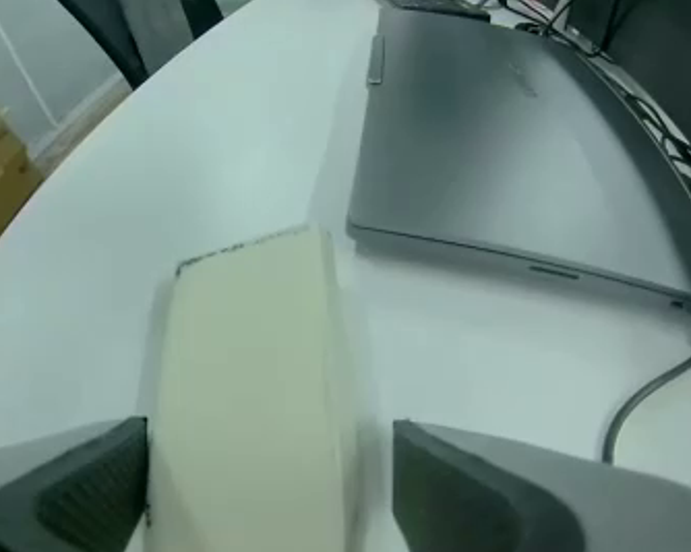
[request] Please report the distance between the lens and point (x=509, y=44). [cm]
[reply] ~27.8 centimeters.
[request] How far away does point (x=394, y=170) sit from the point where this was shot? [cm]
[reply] ~15.1 centimeters.
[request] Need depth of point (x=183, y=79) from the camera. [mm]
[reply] ~241 millimeters.
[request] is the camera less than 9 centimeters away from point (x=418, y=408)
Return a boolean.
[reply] False
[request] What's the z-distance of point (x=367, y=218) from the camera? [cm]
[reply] ~13.5 centimeters.
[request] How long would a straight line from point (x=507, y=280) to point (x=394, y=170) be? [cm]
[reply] ~7.6 centimeters.
